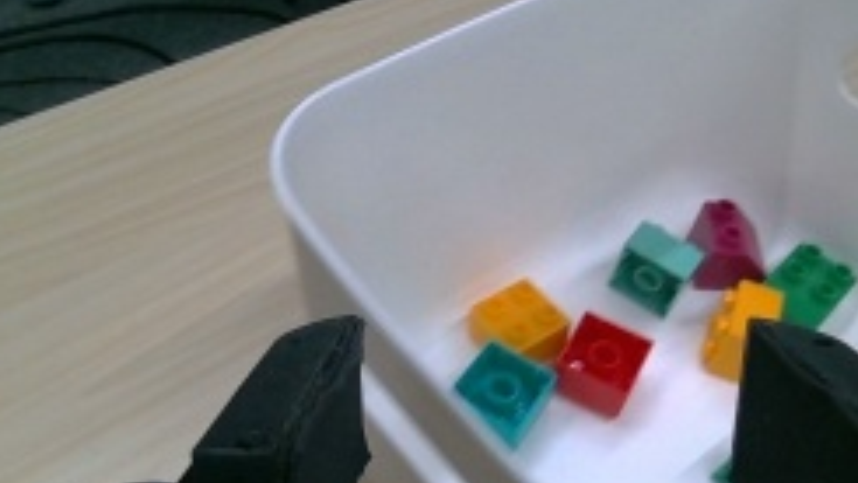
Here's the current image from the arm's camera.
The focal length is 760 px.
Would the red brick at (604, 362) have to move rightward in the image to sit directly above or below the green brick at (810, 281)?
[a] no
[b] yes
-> b
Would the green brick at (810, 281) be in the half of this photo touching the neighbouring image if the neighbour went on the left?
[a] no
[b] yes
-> a
